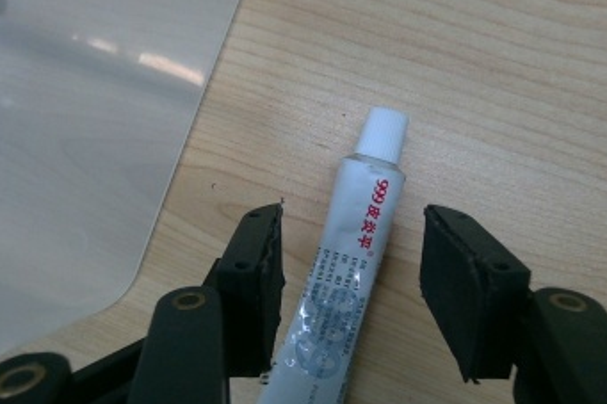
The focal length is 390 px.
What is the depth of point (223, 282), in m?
0.073
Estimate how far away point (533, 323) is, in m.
0.067
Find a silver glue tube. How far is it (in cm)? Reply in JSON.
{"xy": [303, 392], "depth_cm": 12.6}
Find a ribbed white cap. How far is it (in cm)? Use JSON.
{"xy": [381, 137], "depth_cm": 12.3}
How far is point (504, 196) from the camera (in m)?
0.136
